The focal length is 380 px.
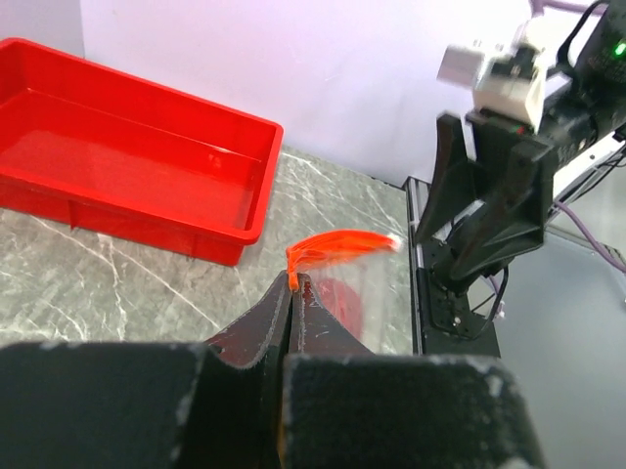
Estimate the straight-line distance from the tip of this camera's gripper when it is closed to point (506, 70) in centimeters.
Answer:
21.0

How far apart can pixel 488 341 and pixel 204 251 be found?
0.43m

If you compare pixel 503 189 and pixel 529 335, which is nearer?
pixel 503 189

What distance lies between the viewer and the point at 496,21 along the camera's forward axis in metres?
0.63

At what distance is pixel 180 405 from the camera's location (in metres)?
0.03

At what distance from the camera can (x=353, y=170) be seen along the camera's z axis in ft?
2.58

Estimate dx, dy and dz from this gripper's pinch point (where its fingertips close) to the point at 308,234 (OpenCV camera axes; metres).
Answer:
(0.001, -0.021, 0.457)

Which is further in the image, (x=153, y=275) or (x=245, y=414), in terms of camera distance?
(x=153, y=275)

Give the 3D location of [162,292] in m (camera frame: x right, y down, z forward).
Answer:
(-0.176, 0.066, 0.452)

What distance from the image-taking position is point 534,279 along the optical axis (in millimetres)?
725

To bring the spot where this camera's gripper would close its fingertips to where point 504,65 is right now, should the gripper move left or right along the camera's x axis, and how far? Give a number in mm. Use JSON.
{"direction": "right", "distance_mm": 132}

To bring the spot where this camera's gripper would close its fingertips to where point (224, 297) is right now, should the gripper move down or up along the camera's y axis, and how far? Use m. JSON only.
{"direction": "down", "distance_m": 0.058}

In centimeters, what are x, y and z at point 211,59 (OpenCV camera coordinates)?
(-19.1, -34.0, 72.7)

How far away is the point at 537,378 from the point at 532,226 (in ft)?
1.18

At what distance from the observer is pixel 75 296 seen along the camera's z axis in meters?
0.41

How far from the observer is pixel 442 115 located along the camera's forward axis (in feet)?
1.04

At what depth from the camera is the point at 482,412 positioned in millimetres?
30

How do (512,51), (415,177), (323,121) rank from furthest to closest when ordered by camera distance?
(415,177), (323,121), (512,51)

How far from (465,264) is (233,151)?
481 millimetres

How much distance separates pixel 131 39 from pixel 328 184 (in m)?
0.47

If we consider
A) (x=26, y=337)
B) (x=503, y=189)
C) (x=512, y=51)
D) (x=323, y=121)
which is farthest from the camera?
(x=323, y=121)

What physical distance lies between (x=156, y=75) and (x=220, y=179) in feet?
1.02

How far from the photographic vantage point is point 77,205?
43.8cm

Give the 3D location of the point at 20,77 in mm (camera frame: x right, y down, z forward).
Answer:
(-455, -249, 591)

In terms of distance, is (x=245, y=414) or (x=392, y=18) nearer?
(x=245, y=414)

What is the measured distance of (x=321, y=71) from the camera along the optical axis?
716 mm

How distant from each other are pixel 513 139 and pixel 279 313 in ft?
0.83
